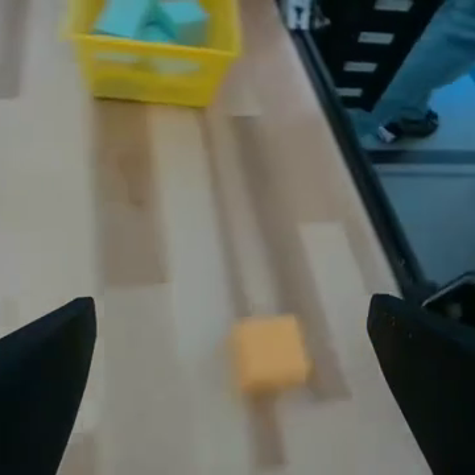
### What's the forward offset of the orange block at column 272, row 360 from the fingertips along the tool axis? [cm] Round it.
~7 cm

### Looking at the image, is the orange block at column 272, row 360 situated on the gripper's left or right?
right

